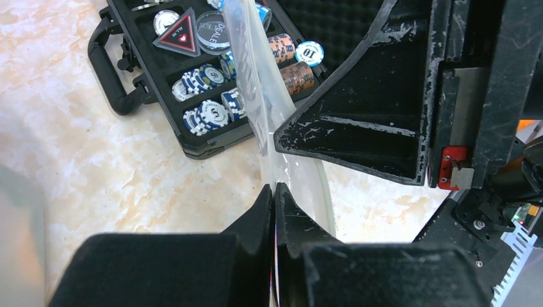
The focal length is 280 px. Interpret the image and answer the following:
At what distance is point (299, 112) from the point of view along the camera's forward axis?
0.143m

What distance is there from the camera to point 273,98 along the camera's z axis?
0.521 feet

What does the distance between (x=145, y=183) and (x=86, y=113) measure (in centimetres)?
12.9

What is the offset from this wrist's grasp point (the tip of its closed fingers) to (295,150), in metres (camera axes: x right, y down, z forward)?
(0.011, -0.021, 0.006)

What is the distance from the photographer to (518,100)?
0.084 m

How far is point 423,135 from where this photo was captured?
0.110 metres

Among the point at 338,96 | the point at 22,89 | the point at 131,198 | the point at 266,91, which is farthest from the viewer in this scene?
the point at 22,89

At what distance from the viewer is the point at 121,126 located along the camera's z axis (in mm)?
366

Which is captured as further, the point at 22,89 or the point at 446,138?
the point at 22,89

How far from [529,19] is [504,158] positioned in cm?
4.4

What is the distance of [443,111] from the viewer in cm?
9.8

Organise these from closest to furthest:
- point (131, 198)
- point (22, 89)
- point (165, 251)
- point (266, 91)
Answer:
point (165, 251) < point (266, 91) < point (131, 198) < point (22, 89)

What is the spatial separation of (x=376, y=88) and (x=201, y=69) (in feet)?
0.926

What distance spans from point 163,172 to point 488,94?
34.4 cm

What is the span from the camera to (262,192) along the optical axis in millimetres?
128

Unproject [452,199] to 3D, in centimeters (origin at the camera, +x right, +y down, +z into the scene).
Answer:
(26.1, 6.9, 40.6)

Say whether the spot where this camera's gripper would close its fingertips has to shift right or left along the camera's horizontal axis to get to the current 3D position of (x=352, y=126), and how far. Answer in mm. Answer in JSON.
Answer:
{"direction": "right", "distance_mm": 37}

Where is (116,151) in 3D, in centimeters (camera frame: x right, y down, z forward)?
(-20.5, -0.3, 35.4)

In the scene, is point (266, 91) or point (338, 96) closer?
point (338, 96)

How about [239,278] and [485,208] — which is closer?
[239,278]

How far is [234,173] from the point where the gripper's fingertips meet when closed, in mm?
227

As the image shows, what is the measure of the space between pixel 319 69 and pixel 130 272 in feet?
1.264

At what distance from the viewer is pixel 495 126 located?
9.0 cm

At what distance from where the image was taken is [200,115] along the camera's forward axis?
33.0cm

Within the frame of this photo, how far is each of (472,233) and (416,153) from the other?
364 millimetres

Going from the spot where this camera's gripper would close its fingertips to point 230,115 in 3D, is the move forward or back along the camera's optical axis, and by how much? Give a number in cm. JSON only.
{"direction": "forward", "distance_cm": 19.3}

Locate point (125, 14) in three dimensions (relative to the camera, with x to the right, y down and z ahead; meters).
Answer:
(-0.202, -0.187, 0.368)
